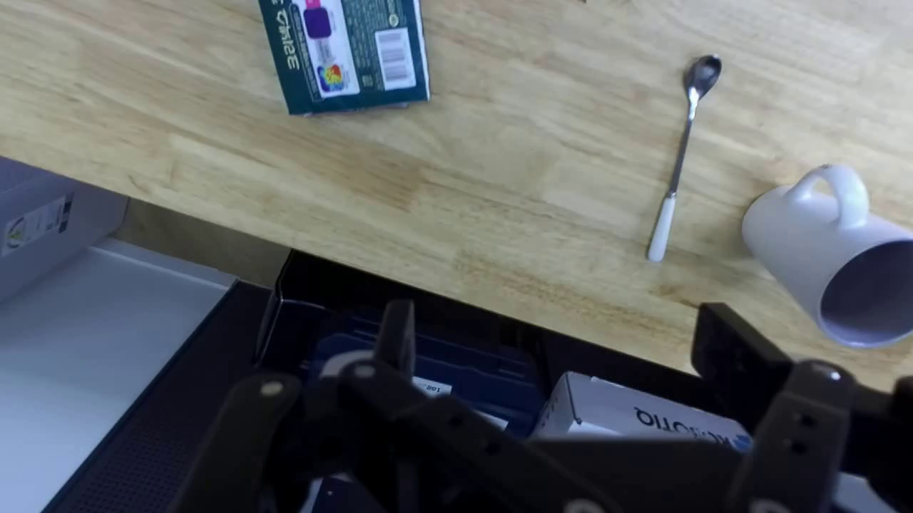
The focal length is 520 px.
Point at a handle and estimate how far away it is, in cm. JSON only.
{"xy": [664, 223], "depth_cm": 45.5}
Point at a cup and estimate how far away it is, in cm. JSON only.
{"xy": [835, 251], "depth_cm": 34.6}
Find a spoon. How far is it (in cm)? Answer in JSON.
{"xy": [702, 75], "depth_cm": 39.0}
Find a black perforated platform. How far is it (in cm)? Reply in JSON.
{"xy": [128, 478], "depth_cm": 79.4}
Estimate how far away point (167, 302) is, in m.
1.153
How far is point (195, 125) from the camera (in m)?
0.435
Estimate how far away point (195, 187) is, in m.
0.460
